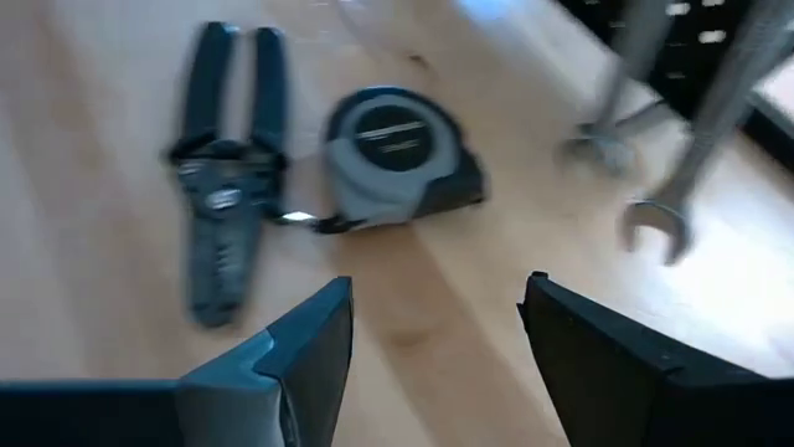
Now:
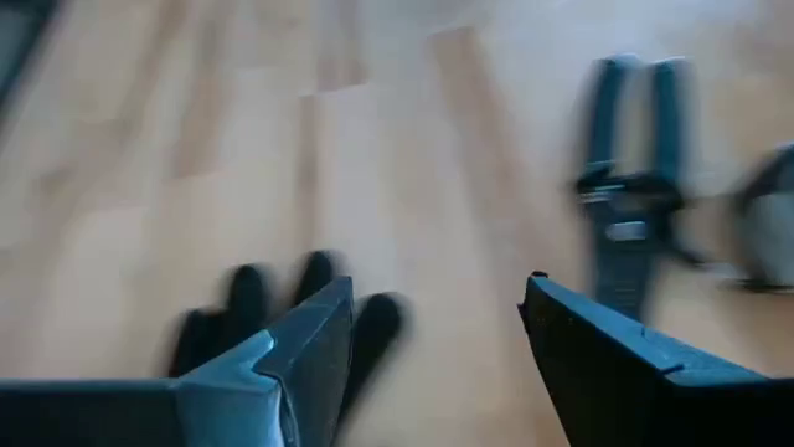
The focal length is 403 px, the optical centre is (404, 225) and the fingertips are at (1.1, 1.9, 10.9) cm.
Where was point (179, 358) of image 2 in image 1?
out of view
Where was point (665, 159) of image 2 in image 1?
[264, 123]
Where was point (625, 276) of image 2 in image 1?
[224, 244]
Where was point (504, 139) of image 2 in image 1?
[89, 113]
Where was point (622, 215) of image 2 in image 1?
[219, 184]
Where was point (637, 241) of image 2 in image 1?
[233, 207]
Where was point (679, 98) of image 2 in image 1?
[284, 63]
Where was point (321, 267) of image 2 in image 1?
out of view
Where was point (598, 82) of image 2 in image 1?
[199, 45]
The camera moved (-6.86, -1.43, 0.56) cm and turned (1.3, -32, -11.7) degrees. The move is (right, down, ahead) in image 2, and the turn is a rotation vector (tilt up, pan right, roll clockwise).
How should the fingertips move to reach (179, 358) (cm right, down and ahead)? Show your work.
In image 1: out of view, so can't triangulate
Estimated depth ~ 16.2 cm
Right of the camera ~ -9.2 cm
Down from the camera ~ 5.4 cm
From the fingertips = (right, down, depth) - fingertips = (-9.2, 5.4, 16.2) - (1.1, 1.9, 10.9) = (-10.3, 3.5, 5.3) cm
Is that point where the fingertips would close? no
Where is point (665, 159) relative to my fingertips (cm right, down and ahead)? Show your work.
In image 1: (264, 123)
Lens distortion: small
Without the rotation = (264, 123) rotated by (-1.3, 32, 11.7) degrees = (517, 132)
Parallax in x = 517 - 665 = -148 px
Pixels from centre = 517 - 404 = 113 px
Depth = (focal length * move right - pixels from centre * move ahead) / parallax = (403 * (-6.86) - 113 * 0.56) / (-148) = (-2764.58 - 63.28) / (-148) = -2827.86 / (-148) = 19.1 cm
Right of the camera = (x - centre x) * depth / focal length = (665 - 404) * 19.1 / 403 = 12.4 cm
Down from the camera = (y - centre y) * depth / focal length = (159 - 225) * 19.1 / 403 = -3.1 cm
From the fingertips = (right, down, depth) - fingertips = (12.4, -3.1, 19.1) - (1.1, 1.9, 10.9) = (11.3, -5.0, 8.2) cm
Is that point where the fingertips would close? no
